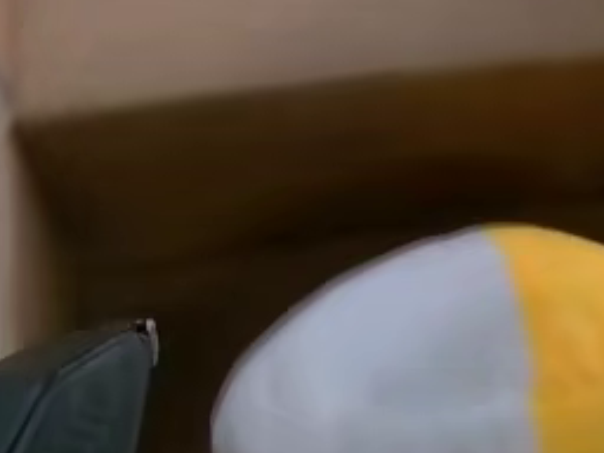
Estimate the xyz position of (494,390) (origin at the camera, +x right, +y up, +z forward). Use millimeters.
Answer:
(34, -29, 161)

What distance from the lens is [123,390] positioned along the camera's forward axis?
0.093 m

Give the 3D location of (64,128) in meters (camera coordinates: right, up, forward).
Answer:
(-0.046, 0.019, 0.192)

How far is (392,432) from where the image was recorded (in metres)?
0.160

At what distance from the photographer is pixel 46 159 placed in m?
0.197

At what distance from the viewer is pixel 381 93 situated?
201 millimetres

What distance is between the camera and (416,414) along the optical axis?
0.527 feet

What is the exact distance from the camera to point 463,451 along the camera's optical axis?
159 millimetres

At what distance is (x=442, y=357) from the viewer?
0.164 metres

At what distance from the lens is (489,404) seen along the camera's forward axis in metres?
0.160

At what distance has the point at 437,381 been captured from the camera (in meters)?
0.162
